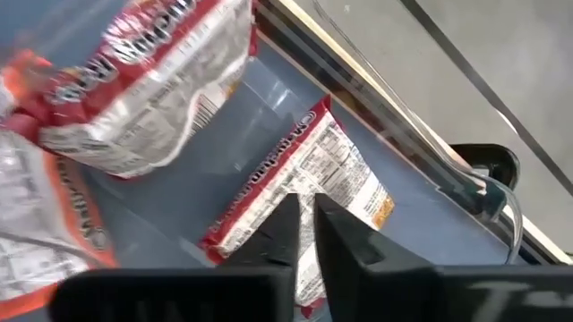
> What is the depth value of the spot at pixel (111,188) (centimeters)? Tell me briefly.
Roughly 19.6 centimetres from the viewpoint.
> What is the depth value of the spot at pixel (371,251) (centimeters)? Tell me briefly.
Roughly 6.4 centimetres from the viewpoint.
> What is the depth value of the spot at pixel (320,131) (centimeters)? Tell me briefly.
Roughly 20.3 centimetres from the viewpoint.
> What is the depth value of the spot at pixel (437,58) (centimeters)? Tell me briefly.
Roughly 129.4 centimetres from the viewpoint.
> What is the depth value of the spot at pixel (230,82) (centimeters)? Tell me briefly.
Roughly 17.9 centimetres from the viewpoint.
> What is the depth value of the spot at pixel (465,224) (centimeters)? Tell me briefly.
Roughly 31.1 centimetres from the viewpoint.
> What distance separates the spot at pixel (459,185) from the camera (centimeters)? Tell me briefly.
Close to 29.5 centimetres.
